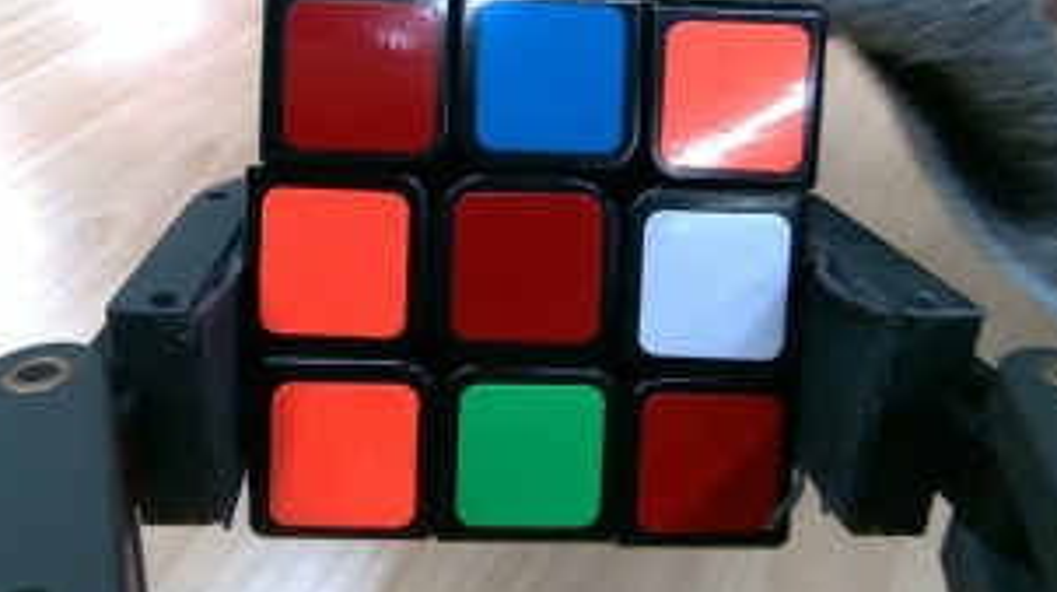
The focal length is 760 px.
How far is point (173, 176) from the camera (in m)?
0.27
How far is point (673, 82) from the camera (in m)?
0.08
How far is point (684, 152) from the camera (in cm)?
8.3
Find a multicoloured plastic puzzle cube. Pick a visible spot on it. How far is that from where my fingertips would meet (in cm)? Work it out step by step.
Where the fingertips would meet: pixel (487, 267), depth ≈ 11.4 cm
Multicoloured plastic puzzle cube: pixel (530, 183), depth ≈ 8.3 cm
Forward = object depth - fingertip depth = 8.3 - 11.4 = -3.1 cm
Right of the fingertips ≈ 0.2 cm
Down from the fingertips ≈ -1.1 cm
Distance = √(forward² + right² + down²) = √((-3.1)² + 0.2² + (-1.1)²) = 3.3 cm
